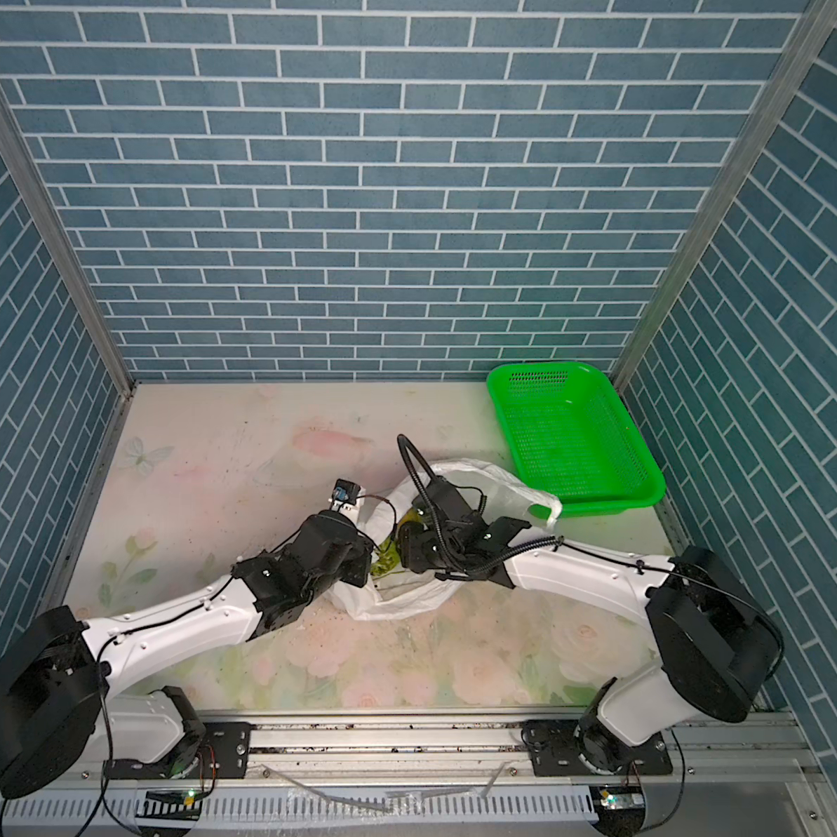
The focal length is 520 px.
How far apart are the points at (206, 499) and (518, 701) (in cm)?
65.9
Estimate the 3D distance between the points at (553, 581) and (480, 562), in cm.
9.0
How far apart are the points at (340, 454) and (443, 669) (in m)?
0.467
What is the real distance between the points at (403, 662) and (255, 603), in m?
0.377
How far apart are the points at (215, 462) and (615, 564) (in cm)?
80.4
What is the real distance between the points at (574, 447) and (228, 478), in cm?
74.4
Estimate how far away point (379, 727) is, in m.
0.784
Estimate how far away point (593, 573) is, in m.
0.533
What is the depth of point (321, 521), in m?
0.635
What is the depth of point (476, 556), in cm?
64.9
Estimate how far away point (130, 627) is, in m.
0.475
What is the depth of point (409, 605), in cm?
80.9
